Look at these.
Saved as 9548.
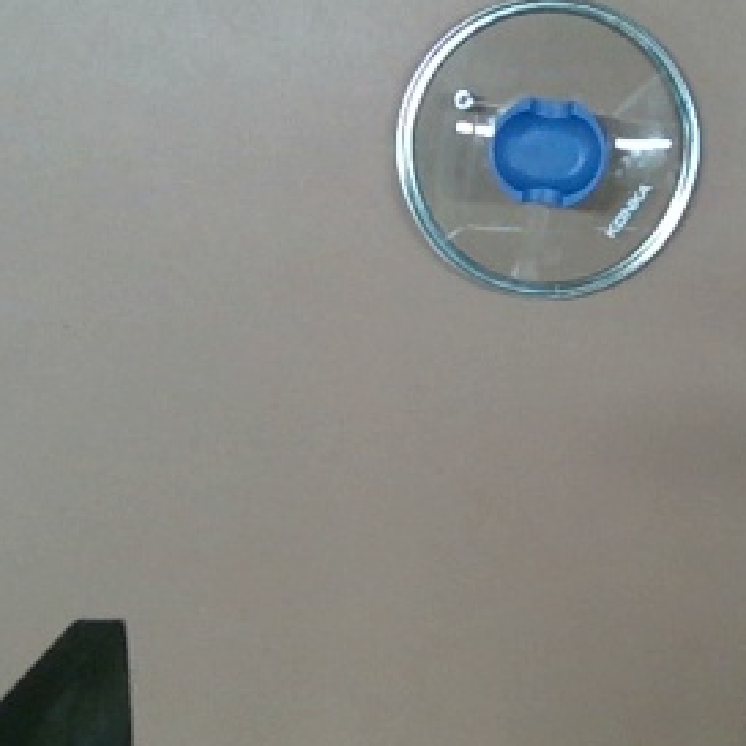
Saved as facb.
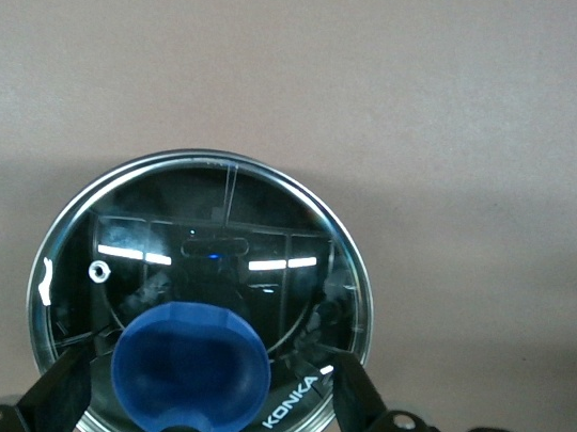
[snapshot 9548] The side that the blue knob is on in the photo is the right.
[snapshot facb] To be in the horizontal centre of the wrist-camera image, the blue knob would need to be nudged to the right.
